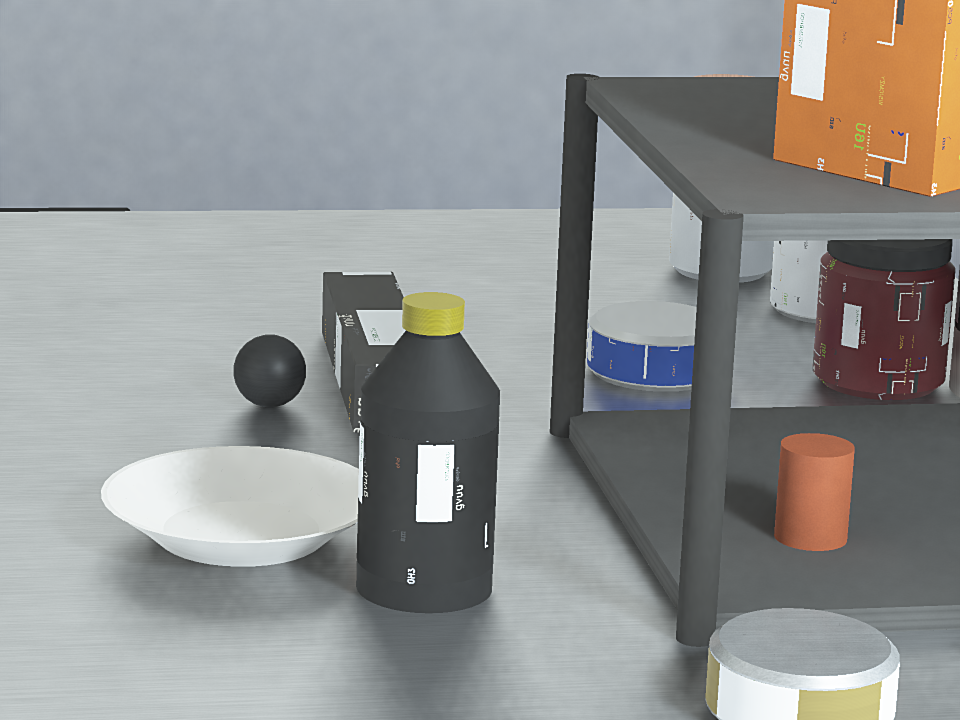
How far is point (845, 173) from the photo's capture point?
135.3 cm

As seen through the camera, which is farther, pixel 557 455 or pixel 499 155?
pixel 499 155

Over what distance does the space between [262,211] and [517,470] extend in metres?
0.582

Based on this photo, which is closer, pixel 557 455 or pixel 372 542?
pixel 372 542

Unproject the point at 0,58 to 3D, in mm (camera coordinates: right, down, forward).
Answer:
(-781, -491, 4556)

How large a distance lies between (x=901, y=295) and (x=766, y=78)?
0.183 metres

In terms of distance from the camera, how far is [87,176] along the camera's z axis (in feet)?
15.202

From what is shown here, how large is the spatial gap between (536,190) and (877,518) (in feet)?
10.805

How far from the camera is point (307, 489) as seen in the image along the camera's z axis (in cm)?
148.3

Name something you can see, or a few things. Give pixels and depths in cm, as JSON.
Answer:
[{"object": "can", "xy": [801, 668], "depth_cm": 122.2}, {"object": "cylinder", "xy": [814, 491], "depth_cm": 141.1}]

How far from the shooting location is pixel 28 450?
1559mm

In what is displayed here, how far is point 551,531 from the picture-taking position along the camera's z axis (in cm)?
146.9

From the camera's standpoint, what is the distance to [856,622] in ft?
4.181

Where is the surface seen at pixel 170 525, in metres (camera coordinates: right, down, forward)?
(-0.160, 0.086, 1.445)

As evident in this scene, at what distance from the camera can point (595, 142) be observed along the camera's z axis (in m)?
1.567

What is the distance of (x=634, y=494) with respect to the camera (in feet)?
4.889

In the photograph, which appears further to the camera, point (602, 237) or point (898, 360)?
point (602, 237)

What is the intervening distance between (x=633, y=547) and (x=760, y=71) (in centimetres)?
335.1
